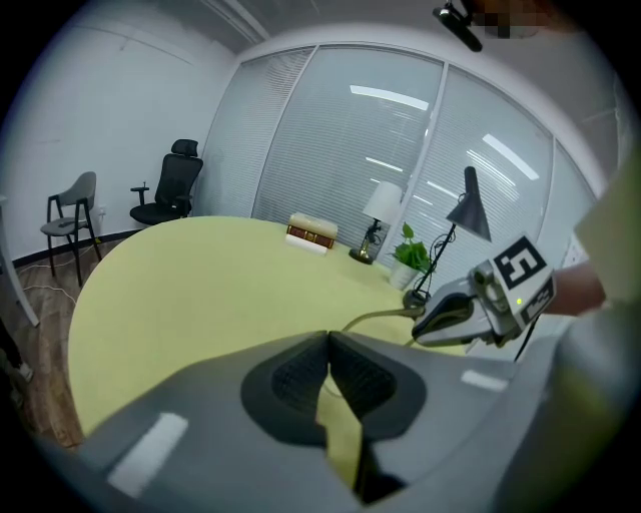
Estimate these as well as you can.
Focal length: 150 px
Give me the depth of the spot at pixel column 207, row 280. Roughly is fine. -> 24 centimeters
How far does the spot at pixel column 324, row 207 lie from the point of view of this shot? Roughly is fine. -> 101 centimeters
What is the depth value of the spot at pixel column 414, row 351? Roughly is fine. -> 6 centimeters
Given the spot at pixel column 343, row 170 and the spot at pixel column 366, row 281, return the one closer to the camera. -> the spot at pixel column 366, row 281
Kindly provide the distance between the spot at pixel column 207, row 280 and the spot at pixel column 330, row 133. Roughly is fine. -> 113 centimeters
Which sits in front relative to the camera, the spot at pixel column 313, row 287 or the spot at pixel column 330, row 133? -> the spot at pixel column 313, row 287
